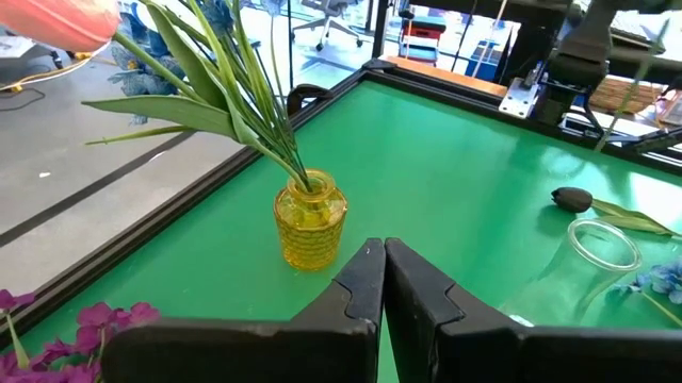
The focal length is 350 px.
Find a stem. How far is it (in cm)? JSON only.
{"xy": [659, 306], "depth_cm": 36.5}
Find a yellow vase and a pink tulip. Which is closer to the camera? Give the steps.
Yellow vase: pixel (309, 212), depth ≈ 32.0 cm
Pink tulip: pixel (71, 25), depth ≈ 12.9 cm
Depths: 12.9 < 32.0
Closer: pink tulip
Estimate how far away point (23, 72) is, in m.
2.302
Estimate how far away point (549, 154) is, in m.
0.574
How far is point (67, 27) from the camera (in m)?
0.128
